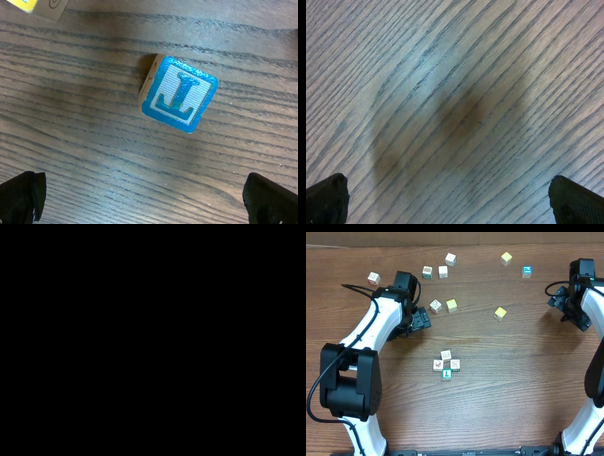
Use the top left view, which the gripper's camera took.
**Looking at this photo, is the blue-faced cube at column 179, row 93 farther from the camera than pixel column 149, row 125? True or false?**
False.

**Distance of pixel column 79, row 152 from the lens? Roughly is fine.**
0.13 m.

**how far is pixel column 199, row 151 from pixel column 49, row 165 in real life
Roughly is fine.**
0.10 m.

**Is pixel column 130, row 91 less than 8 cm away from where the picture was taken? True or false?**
False.

